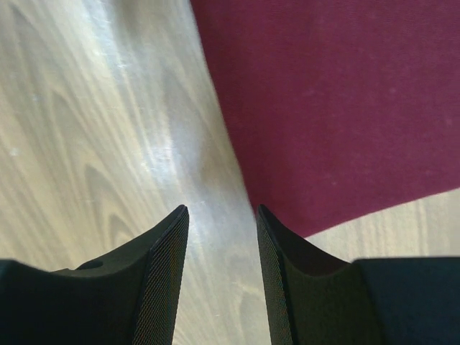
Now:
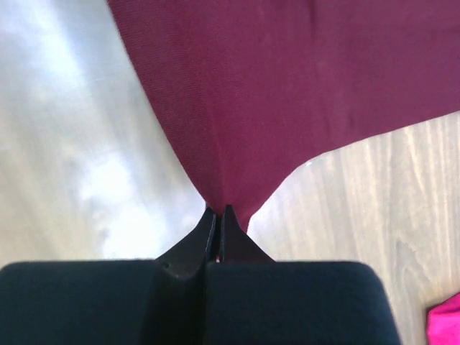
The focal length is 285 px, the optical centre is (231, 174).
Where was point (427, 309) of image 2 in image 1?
out of view
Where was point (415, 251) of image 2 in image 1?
out of view
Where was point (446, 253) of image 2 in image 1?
out of view
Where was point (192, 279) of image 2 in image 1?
on the gripper
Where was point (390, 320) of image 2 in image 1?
on the gripper
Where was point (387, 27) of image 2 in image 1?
out of view
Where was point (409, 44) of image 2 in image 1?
out of view
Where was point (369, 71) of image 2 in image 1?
out of view
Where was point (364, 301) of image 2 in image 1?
on the gripper
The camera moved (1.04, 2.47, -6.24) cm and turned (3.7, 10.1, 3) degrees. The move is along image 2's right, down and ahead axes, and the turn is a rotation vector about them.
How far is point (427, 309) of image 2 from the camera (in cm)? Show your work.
Match in image 1: out of view, so can't triangulate
Depth by eye ~ 33.6 cm
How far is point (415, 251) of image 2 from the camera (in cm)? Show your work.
Match in image 1: out of view, so can't triangulate
Depth by eye ~ 30.7 cm
